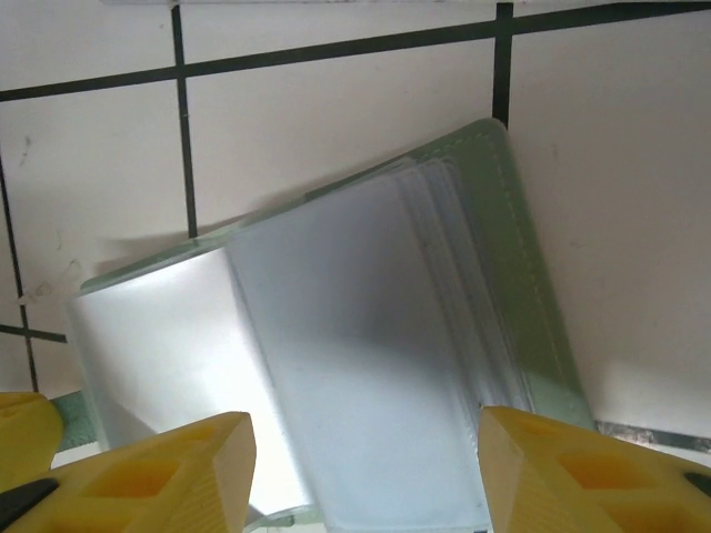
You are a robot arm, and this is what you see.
what depth is the blue-grey pocket leaves seen at <356, 333> at
Answer: 13.3 cm
Verify: pixel <692, 229> has smaller depth from the camera than pixel <21, 152>. Write 1 for yes and 0 for no.
Answer: 1
depth from camera for pixel <21, 223>
Answer: 18.4 cm
Where along the depth axis is pixel <294, 198>, counting from the camera?
Answer: 13.4 cm
Which of pixel <56, 429> and pixel <269, 239> is at the front, depth-wise?
Answer: pixel <269, 239>
Checking: how far is pixel <622, 139> from my camera right now?
Answer: 10.0 cm
